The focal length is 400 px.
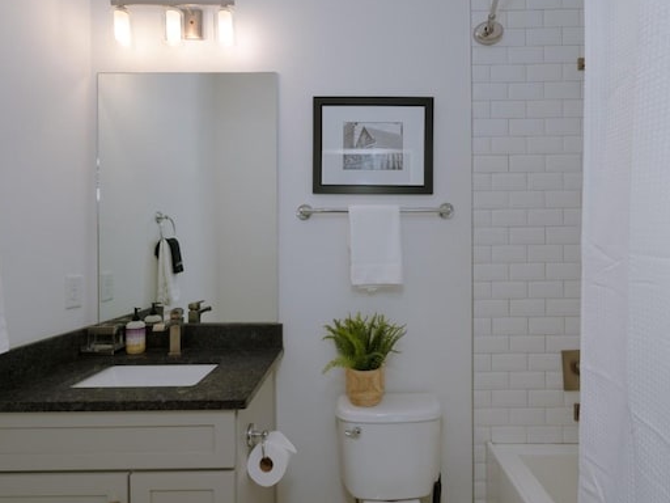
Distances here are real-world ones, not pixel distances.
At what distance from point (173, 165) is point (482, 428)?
168 cm

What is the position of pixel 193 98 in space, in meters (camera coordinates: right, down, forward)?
(-0.58, -0.63, 1.67)

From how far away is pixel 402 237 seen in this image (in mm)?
1628

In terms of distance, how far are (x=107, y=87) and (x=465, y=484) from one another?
2205 mm

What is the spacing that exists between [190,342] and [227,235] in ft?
1.53

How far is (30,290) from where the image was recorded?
141cm

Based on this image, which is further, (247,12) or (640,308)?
(247,12)

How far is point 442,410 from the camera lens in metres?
1.63

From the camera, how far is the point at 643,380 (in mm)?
532

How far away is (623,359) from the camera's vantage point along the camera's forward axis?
1.95 feet

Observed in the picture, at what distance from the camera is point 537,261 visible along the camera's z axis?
1587 mm

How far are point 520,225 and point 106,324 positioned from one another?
1724 millimetres

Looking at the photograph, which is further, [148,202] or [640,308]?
[148,202]

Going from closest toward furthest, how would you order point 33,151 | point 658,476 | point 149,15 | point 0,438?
point 658,476, point 0,438, point 33,151, point 149,15

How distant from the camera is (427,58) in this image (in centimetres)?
160

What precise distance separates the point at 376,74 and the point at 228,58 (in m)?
0.61

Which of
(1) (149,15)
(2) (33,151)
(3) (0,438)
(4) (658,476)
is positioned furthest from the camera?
(1) (149,15)

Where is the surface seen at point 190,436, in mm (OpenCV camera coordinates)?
(-391, 505, 1133)

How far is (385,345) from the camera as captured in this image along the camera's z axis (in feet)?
4.99

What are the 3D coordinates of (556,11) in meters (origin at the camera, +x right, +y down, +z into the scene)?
(0.92, -1.00, 1.55)

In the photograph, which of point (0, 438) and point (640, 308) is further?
point (0, 438)

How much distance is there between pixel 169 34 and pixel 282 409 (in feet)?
5.17

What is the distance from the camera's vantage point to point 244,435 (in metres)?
1.19
